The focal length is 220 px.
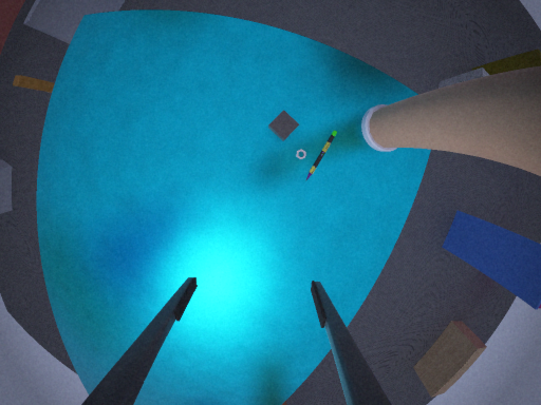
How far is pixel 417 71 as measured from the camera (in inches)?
45.73

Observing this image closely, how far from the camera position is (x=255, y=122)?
37.0 centimetres

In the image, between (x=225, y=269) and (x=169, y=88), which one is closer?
(x=169, y=88)

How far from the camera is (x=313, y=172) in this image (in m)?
0.383

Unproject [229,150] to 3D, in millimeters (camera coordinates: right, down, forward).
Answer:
(-72, -93, 380)

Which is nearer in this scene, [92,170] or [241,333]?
[92,170]

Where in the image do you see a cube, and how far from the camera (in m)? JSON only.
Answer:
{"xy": [283, 126], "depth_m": 0.339}

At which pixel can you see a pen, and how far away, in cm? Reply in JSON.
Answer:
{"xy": [321, 154], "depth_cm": 37.6}

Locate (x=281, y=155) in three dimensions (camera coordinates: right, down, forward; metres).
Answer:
(0.020, -0.083, 0.383)

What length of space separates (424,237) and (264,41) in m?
1.737

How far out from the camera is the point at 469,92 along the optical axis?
11.3 centimetres

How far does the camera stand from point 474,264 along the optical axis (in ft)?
3.454

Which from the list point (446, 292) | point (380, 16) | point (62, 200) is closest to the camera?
point (62, 200)

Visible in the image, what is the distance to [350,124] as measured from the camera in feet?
1.220

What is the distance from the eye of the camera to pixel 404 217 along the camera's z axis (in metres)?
0.411

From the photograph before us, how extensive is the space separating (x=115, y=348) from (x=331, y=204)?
2.666ft

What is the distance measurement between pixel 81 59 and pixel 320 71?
0.571 metres

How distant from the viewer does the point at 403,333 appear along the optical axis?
165.3cm

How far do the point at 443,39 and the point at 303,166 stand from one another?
2.033 m
